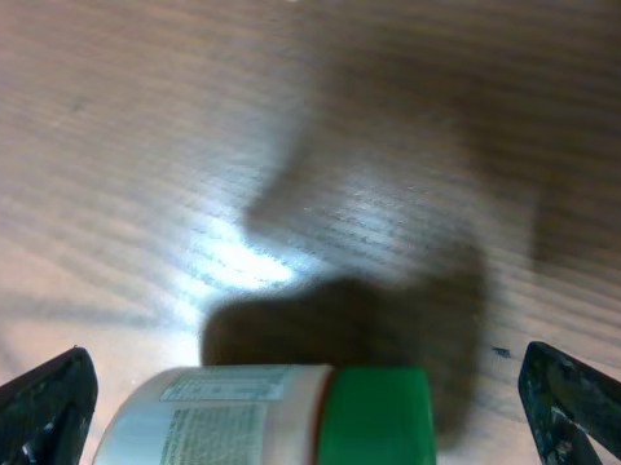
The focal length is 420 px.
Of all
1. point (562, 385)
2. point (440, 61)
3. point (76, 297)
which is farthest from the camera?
point (76, 297)

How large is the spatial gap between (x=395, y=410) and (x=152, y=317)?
0.095m

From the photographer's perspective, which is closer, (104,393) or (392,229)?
(392,229)

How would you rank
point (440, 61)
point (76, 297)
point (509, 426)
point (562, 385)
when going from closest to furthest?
point (562, 385)
point (440, 61)
point (509, 426)
point (76, 297)

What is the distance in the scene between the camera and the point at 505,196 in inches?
4.47

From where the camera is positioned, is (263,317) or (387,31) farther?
(263,317)

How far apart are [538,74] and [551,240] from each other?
0.143 ft

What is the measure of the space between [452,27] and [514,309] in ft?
0.258

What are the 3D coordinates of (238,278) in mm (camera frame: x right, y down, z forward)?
(-24, 15, 140)

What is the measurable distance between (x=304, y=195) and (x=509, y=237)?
59mm

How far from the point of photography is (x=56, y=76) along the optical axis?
0.443 feet

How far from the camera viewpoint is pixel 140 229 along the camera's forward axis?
5.67 inches

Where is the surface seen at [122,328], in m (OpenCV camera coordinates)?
(-0.072, 0.037, 0.159)

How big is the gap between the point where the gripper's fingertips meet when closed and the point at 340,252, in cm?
4.6

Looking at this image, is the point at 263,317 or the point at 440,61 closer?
the point at 440,61

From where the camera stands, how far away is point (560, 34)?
0.100 m

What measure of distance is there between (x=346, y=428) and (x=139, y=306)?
0.093 metres

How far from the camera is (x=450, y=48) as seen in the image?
0.349 ft

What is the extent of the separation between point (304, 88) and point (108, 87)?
65 mm

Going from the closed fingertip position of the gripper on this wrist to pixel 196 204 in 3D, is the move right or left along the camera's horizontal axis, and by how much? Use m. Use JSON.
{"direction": "left", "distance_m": 0.035}

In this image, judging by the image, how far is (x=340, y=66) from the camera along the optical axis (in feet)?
0.373

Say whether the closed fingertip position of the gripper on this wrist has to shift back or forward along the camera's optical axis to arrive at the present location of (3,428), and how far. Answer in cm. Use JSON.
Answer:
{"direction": "back", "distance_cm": 2.8}

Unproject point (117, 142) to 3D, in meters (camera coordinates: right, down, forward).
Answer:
(-0.064, -0.030, 0.137)

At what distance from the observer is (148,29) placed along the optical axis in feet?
0.404

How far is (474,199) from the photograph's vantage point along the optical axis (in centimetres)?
11.6

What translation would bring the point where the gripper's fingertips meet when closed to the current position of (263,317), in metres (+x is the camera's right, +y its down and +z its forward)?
(-0.014, -0.006, 0.047)

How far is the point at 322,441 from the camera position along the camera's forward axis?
96 millimetres
